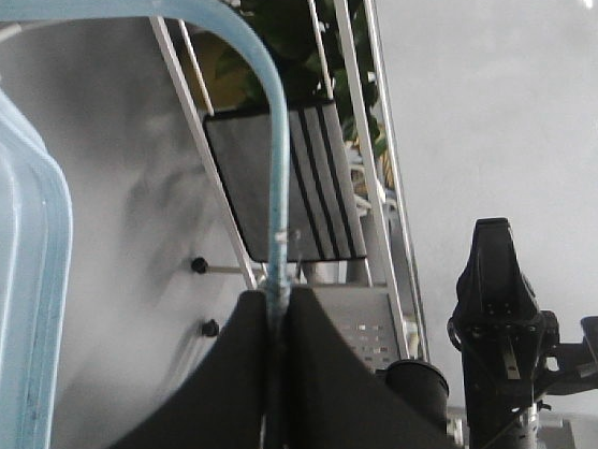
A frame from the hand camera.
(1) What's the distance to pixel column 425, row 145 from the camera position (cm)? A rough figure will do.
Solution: Around 107 cm.
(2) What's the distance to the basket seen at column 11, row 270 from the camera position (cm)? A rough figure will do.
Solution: Around 26 cm.
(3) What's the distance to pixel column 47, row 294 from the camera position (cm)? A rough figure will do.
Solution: Around 26 cm.
